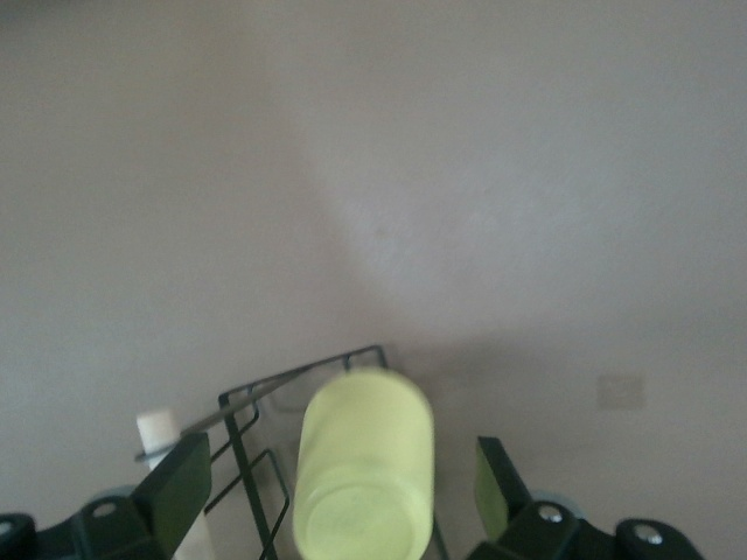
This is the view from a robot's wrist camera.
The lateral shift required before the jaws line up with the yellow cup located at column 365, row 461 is 0.7 centimeters right.
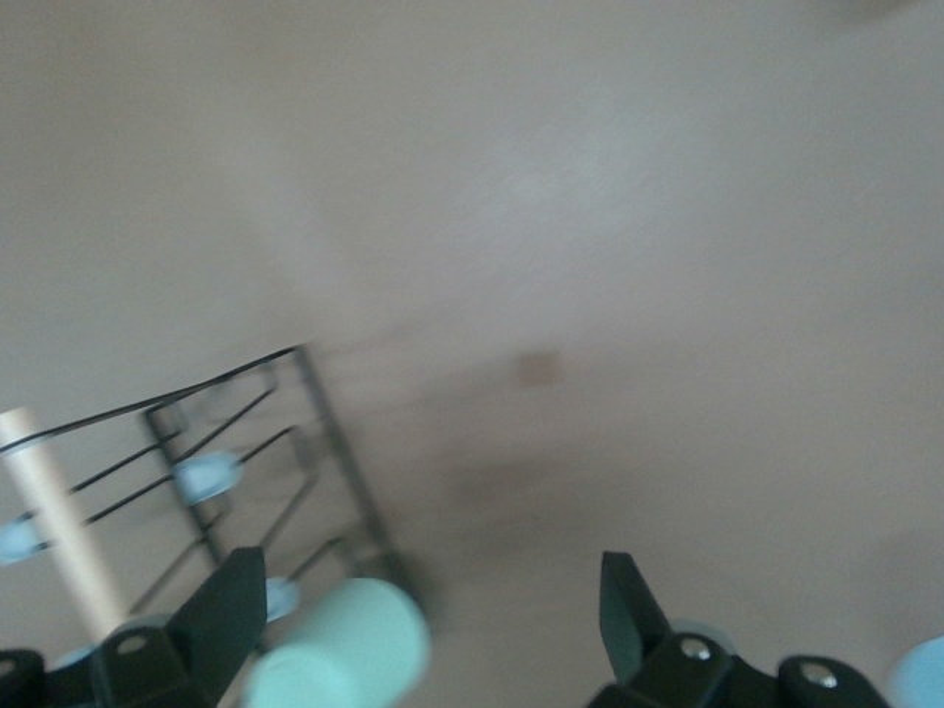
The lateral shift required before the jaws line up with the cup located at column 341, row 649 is 5.9 centimeters left.
